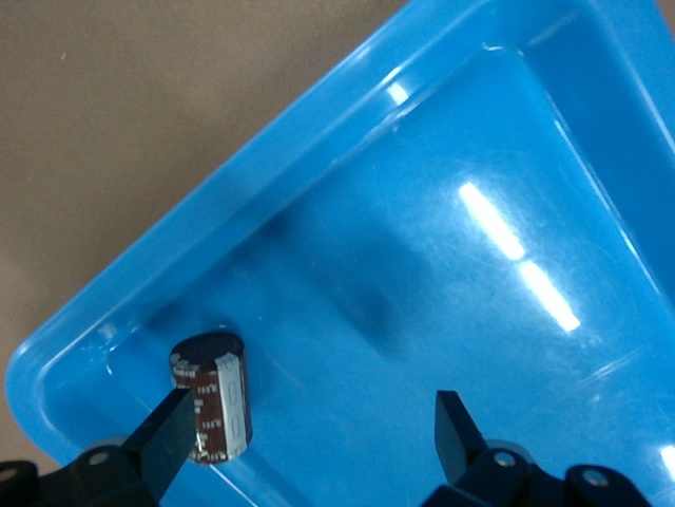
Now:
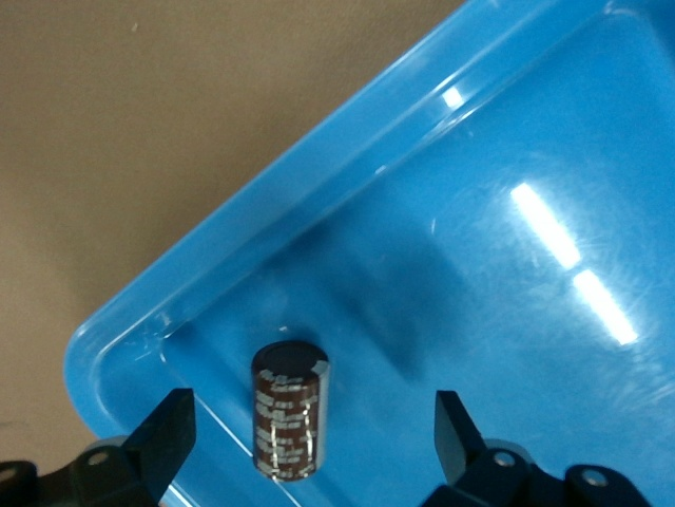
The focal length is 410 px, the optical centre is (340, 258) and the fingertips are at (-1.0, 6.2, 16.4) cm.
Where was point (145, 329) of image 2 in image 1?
[89, 342]
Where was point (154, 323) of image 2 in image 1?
[98, 336]
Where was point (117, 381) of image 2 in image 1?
[62, 396]
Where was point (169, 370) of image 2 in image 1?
[116, 381]
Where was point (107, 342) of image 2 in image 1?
[49, 358]
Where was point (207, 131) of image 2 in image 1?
[141, 153]
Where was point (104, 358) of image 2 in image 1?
[48, 374]
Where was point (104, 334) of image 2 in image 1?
[47, 350]
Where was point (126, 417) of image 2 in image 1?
[72, 431]
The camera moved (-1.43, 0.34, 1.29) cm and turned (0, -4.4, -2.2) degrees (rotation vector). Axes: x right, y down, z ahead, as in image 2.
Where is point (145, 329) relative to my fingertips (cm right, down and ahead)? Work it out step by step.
In image 1: (89, 342)
Lens distortion: small, but there's too little parallax to triangulate reliably
Depth by eye ≈ 14.9 cm
Right of the camera = (x - centre x) · depth / focal length = (145 - 340) · 14.9 / 410 = -7.1 cm
Down from the camera = (y - centre y) · depth / focal length = (329 - 258) · 14.9 / 410 = 2.6 cm
From the fingertips = (right, down, depth) - fingertips = (-7.1, 2.6, 14.9) - (-1.0, 6.2, 16.4) = (-6.1, -3.6, -1.5) cm
Would the fingertips close on that exact spot? no
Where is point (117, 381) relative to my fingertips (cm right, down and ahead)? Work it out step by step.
In image 1: (62, 396)
Lens distortion: small, but there's too little parallax to triangulate reliably
Depth by eye ≈ 16.0 cm
Right of the camera = (x - centre x) · depth / focal length = (117 - 340) · 16.0 / 410 = -8.7 cm
Down from the camera = (y - centre y) · depth / focal length = (381 - 258) · 16.0 / 410 = 4.8 cm
From the fingertips = (right, down, depth) - fingertips = (-8.7, 4.8, 16.0) - (-1.0, 6.2, 16.4) = (-7.7, -1.4, -0.4) cm
Would the fingertips close on that exact spot? no
